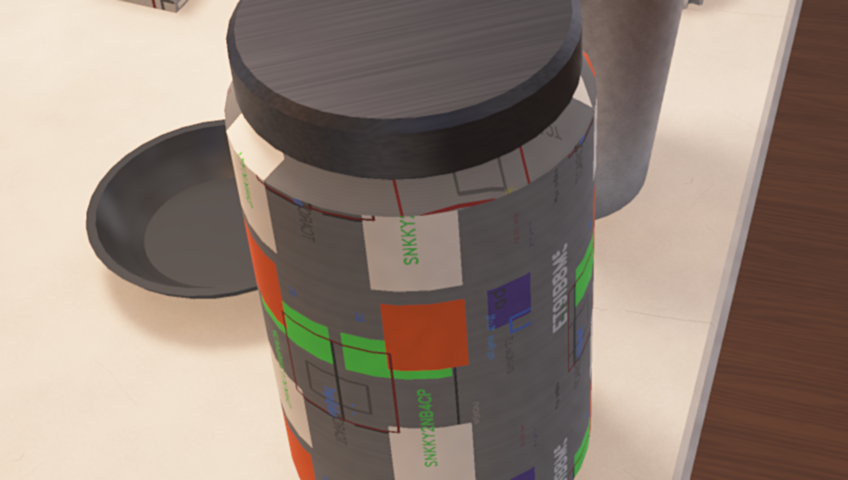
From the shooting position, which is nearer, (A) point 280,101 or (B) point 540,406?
(A) point 280,101

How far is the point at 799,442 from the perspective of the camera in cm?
146.6

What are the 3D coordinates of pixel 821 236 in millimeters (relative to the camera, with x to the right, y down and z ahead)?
(446, -4, 1674)

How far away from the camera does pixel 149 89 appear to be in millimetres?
513

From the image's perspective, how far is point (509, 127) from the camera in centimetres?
28.3

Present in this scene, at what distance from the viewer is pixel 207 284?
1.427 ft

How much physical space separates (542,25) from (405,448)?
0.333 ft

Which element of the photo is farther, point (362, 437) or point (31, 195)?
point (31, 195)

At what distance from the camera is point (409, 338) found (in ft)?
1.017

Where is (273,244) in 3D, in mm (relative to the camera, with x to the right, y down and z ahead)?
(-31, 1, 310)

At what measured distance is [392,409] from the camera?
327 mm

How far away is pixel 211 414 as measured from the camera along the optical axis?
0.404 meters

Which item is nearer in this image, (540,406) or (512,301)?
(512,301)

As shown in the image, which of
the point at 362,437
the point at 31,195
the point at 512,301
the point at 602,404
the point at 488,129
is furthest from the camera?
the point at 31,195

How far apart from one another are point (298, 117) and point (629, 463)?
0.150 meters

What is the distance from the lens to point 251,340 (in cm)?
42.3

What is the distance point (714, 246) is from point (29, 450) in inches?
7.96

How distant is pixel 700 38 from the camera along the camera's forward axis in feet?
1.685

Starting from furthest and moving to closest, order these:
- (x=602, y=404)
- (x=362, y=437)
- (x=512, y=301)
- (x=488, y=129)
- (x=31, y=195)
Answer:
(x=31, y=195), (x=602, y=404), (x=362, y=437), (x=512, y=301), (x=488, y=129)

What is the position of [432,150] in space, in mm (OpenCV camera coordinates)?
(2, -17, 280)

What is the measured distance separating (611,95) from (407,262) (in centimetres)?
13.5

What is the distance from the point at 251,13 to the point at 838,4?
5.937 feet

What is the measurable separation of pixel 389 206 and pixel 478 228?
0.018 metres
